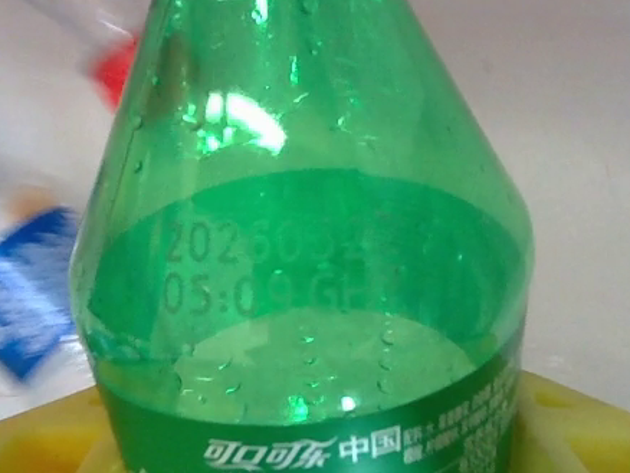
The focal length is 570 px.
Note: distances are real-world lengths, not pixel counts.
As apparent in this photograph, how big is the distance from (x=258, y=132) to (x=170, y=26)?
0.02 m

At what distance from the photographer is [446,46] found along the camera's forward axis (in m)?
0.19

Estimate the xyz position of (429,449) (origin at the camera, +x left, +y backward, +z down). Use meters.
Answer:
(-0.011, -0.057, 0.021)

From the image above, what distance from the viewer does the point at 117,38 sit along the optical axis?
21.8 centimetres

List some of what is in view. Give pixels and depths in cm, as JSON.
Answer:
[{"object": "green bottle", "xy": [301, 258], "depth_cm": 5.6}]

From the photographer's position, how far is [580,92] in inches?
7.36

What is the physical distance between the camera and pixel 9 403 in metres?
0.28

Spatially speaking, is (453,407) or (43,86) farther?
(43,86)

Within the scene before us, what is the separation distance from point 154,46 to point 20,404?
0.27 meters

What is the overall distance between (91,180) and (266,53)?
0.661 feet

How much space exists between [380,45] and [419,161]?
1.3 cm

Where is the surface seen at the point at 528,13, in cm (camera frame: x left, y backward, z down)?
(-7.2, -18.4, -7.5)

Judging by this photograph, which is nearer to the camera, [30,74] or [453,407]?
[453,407]

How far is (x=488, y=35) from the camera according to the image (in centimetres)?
18.8

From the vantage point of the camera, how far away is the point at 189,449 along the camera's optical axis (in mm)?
56

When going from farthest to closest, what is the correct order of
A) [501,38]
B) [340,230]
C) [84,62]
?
[84,62] → [501,38] → [340,230]

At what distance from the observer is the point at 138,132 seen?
6.1 centimetres

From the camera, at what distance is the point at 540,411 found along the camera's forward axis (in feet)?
0.25
